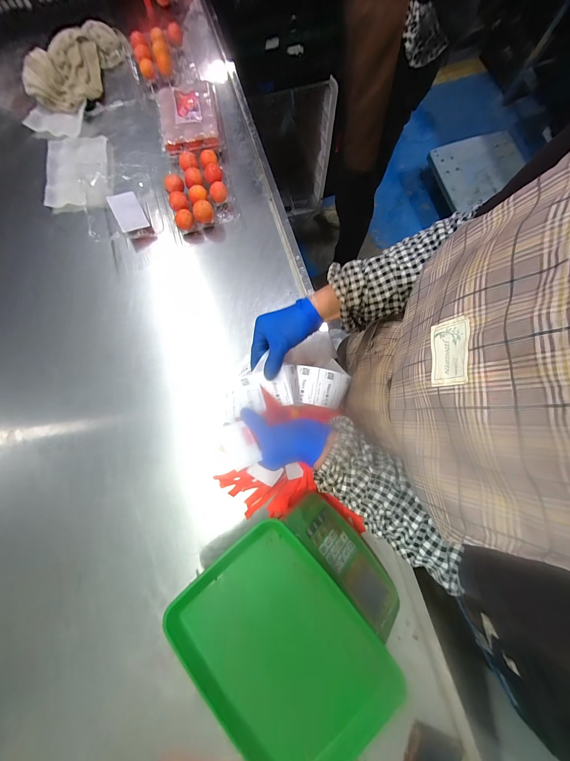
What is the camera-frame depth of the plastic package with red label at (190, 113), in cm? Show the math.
Opposite edges: (183, 84), (194, 150)
Physical size across the view ≈ 16.4 cm
Apparent size = √((194 − 183)² + (150 − 84)²) = 67 px
Focal length ≈ 280 px
Distance from the camera = focal length × physical size ÷ apparent size = 280 × 16.4 ÷ 67 = 68.5 cm
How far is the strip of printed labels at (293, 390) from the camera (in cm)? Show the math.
Opposite edges: (225, 395), (349, 378)
Physical size across the view ≈ 20.0 cm
Apparent size = √((349 − 225)² + (395 − 378)²) = 125 px
Distance from the camera = focal length × physical size ÷ apparent size = 280 × 20.0 ÷ 125 = 44.8 cm
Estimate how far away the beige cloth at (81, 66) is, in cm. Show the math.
Opposite edges: (23, 61), (124, 61)
Physical size across the view ≈ 25.6 cm
Apparent size = 124 − 23 = 101 px
Distance from the camera = focal length × physical size ÷ apparent size = 280 × 25.6 ÷ 101 = 71.0 cm
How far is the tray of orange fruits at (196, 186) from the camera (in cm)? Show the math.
Opposite edges: (185, 150), (206, 228)
Physical size across the view ≈ 19.1 cm
Apparent size = √((206 − 185)² + (228 − 150)²) = 81 px
Distance from the camera = focal length × physical size ÷ apparent size = 280 × 19.1 ÷ 81 = 66.0 cm
